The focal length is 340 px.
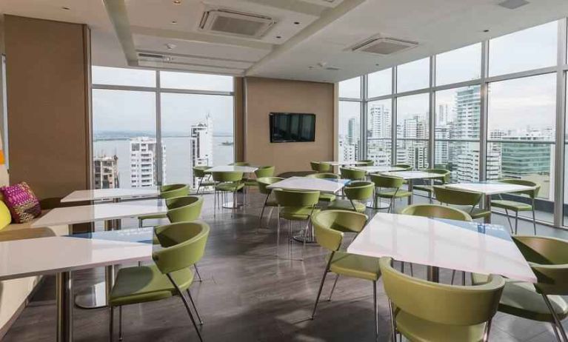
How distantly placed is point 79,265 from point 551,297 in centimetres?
274

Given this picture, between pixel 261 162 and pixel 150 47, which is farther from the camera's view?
pixel 261 162

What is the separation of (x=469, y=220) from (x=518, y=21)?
3464 mm

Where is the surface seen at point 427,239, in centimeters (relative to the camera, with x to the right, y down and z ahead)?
(94, 45, 222)

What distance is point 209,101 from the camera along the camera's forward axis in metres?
9.03

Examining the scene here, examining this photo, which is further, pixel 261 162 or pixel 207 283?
pixel 261 162

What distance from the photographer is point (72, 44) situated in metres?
4.65

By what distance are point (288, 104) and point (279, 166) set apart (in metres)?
1.76

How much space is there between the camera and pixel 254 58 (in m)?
7.19

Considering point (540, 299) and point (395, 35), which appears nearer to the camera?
point (540, 299)

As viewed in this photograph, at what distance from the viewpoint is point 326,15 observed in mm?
4934

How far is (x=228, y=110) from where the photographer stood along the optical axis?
9234 mm

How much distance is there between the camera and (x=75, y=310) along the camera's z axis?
9.77ft

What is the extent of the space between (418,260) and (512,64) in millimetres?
6082

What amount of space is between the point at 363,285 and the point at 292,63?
5299mm

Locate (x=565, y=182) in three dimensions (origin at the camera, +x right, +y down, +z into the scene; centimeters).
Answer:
(456, 19, 550)

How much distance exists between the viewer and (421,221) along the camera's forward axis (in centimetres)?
267

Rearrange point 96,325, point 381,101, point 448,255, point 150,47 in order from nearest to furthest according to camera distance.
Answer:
1. point 448,255
2. point 96,325
3. point 150,47
4. point 381,101

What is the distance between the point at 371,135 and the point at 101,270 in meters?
8.52

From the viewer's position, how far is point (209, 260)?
161 inches

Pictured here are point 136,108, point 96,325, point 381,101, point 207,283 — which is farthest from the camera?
point 381,101

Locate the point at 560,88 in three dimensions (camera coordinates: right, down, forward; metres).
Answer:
(4.43, -1.32, 5.43)

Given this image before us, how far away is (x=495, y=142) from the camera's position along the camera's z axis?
6.64 metres
